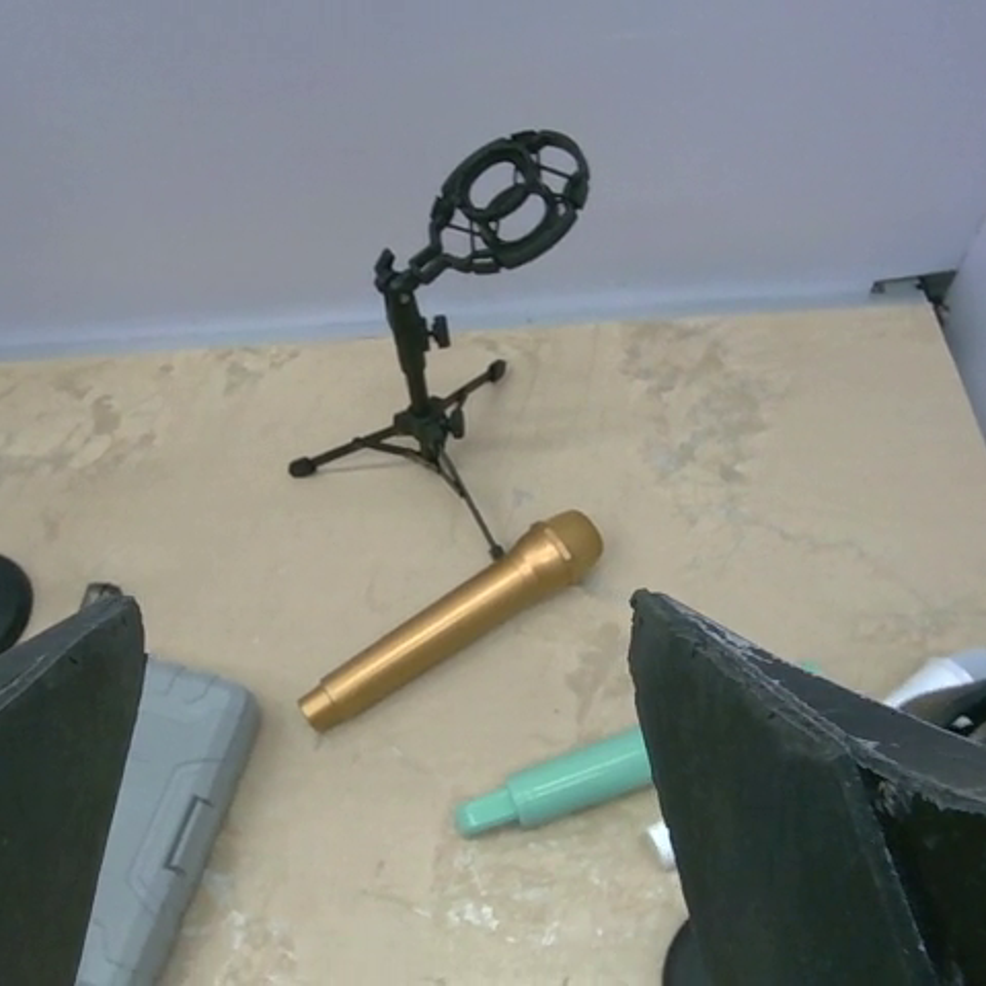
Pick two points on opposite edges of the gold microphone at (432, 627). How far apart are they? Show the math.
True size ≈ 23.1 cm
Opposite edges: (301, 707), (596, 528)
Apparent size = √((596 - 301)² + (707 - 528)²) = 345 px
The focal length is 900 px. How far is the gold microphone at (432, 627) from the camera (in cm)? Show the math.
Distance = focal length × true size / apparent size = 900 × 23.1 / 345 = 60.3 cm
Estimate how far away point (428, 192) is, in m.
0.709
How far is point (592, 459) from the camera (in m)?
0.690
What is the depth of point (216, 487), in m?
0.732
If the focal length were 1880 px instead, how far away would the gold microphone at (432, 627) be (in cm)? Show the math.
Distance = focal length × true size / apparent size = 1880 × 23.1 / 345 = 125.9 cm
